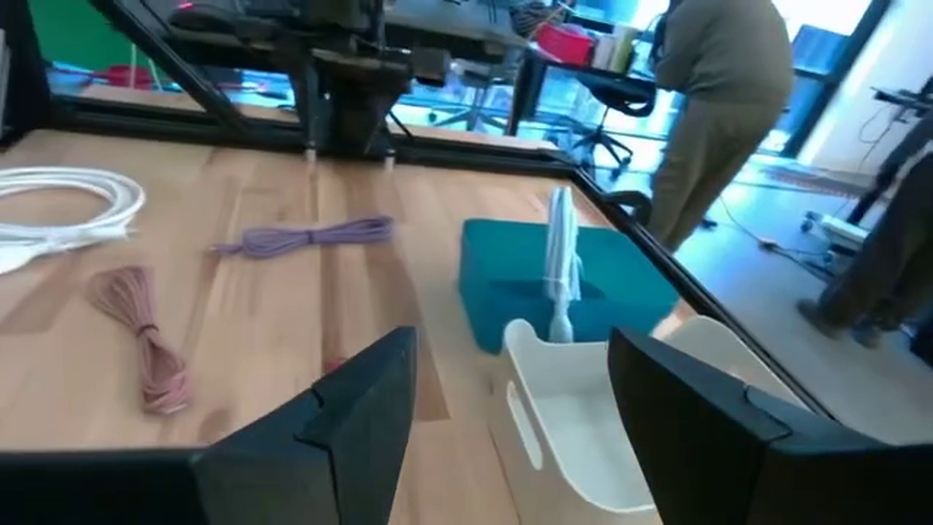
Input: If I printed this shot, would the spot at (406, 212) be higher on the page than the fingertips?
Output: yes
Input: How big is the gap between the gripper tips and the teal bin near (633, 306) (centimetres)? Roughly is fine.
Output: 32 cm
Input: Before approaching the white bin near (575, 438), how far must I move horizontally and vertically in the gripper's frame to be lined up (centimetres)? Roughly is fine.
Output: right 6 cm; down 19 cm
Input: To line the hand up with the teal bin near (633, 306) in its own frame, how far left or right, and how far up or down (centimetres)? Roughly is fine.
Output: right 12 cm; down 12 cm
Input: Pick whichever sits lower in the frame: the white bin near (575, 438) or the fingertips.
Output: the white bin near (575, 438)
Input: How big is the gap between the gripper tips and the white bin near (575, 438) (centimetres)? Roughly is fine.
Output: 27 cm
